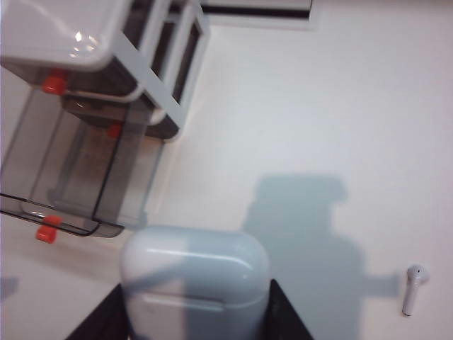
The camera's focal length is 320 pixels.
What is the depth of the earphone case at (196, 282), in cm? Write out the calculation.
Actual span ~ 4.0 cm
Endpoints: (121, 282), (269, 282)
Apparent span = 269 - 121 = 148 px
Distance = focal length * actual span / apparent span = 320 * 4.0 / 148 = 8.6 cm
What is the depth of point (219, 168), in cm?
36.2
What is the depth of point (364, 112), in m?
0.344
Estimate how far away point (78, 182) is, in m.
0.396
